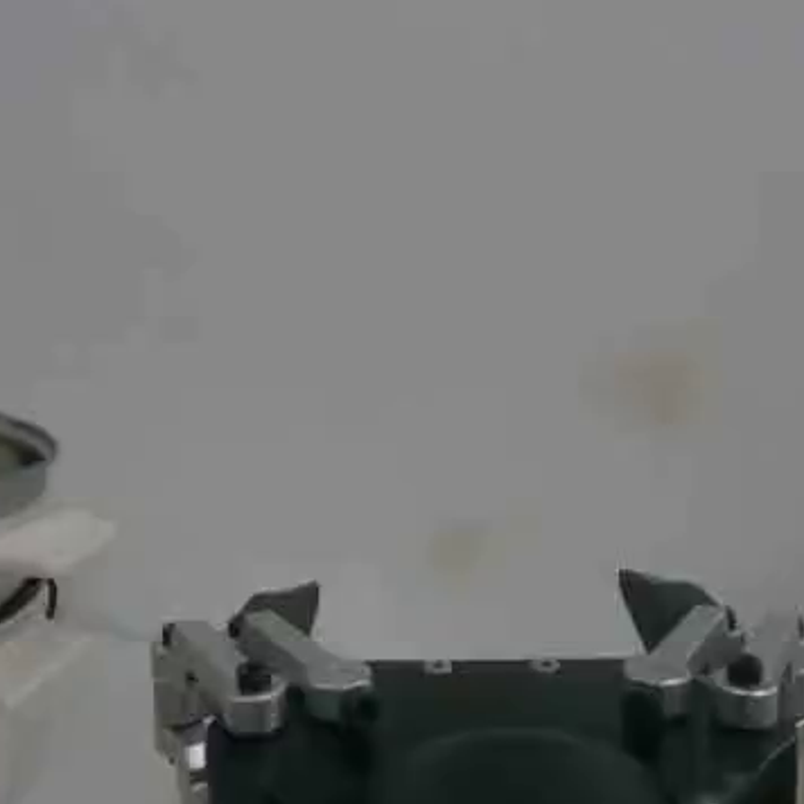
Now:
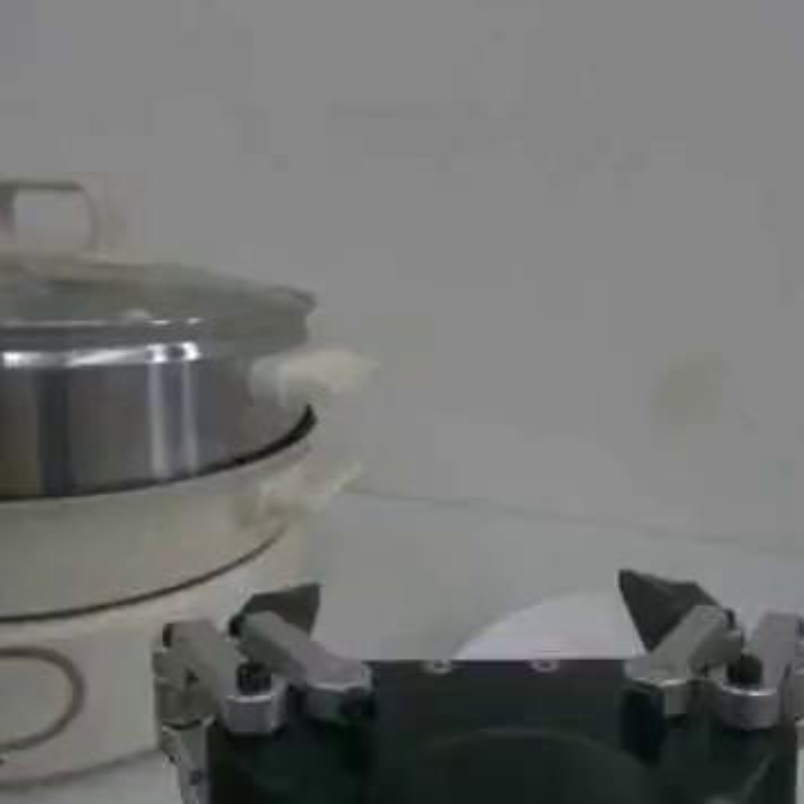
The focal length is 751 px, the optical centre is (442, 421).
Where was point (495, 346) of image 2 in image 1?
[278, 493]
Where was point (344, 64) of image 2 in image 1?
[153, 192]
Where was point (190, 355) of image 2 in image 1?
out of view
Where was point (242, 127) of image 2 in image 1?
[32, 235]
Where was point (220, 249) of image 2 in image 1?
out of view
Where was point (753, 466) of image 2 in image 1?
[518, 631]
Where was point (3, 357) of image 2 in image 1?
out of view
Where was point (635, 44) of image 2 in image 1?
[438, 226]
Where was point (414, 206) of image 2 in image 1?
[209, 343]
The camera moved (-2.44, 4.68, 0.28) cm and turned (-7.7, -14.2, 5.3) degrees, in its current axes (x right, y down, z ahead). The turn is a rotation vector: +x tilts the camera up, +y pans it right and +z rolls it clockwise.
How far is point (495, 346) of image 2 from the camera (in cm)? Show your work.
Match in image 1: (278, 493)
Lens distortion: small
With the camera's turn undone = (278, 493) rotated by (7.7, 14.2, -5.3) degrees = (469, 397)
Parallax in y = 397 - 346 = 51 px
Pixels from centre = 397 - 421 = -24 px
Depth = (focal length * move down - pixels from centre * move ahead) / parallax = (751 * 4.68 - (-24) * 0.28) / 51 = (3514.68 - (-6.72)) / 51 = 3521.4 / 51 = 69.0 cm
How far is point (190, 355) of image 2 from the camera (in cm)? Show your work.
Match in image 1: out of view, so can't triangulate
Depth ~ 33.7 cm
